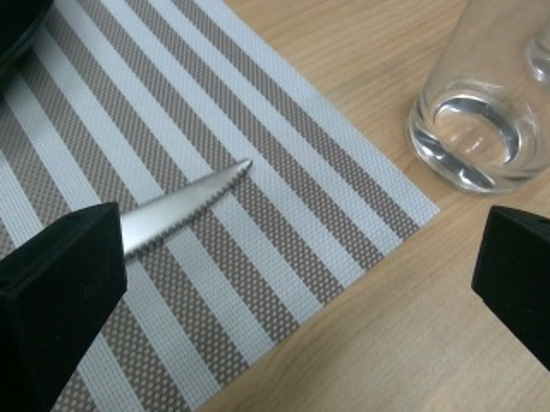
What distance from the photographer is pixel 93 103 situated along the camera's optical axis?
17.1cm

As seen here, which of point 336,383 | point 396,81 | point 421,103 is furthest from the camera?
point 396,81

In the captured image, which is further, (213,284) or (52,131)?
(52,131)

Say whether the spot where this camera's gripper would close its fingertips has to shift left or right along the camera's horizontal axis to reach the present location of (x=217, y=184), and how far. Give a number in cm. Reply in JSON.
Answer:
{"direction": "left", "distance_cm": 3.0}

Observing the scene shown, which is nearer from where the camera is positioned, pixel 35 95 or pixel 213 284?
pixel 213 284

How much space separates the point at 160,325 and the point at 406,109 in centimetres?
15.7

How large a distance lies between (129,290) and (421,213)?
124mm

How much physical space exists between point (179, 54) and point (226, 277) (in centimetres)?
12.4

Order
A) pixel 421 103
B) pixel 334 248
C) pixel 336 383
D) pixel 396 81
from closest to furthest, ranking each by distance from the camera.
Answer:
pixel 336 383
pixel 334 248
pixel 421 103
pixel 396 81

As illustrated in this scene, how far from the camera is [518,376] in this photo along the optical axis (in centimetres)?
13.7

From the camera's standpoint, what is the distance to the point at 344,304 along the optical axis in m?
0.141

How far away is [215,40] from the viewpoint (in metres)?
0.202

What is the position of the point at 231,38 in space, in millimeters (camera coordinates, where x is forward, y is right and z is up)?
(204, -24, 92)

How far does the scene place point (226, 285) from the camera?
0.452ft

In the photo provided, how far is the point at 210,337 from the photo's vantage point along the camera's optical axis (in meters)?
0.128

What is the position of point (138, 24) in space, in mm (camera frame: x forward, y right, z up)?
(201, -75, 99)

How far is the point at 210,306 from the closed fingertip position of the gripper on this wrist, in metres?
0.046

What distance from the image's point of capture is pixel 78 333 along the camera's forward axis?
2.80 inches

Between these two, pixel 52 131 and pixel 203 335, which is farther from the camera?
pixel 52 131

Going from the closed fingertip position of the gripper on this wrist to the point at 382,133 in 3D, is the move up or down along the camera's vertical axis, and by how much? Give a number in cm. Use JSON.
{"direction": "up", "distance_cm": 4.4}

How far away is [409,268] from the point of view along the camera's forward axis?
152mm

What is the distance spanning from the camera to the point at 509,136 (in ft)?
0.481

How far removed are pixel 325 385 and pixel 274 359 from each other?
0.76 inches

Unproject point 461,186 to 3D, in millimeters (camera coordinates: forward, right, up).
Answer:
(171, 84, 9)

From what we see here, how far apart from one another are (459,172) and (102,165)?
0.156 meters

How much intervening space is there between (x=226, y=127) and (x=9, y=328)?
0.132m

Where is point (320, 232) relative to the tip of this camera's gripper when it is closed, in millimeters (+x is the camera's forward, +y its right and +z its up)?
(40, 12, -3)
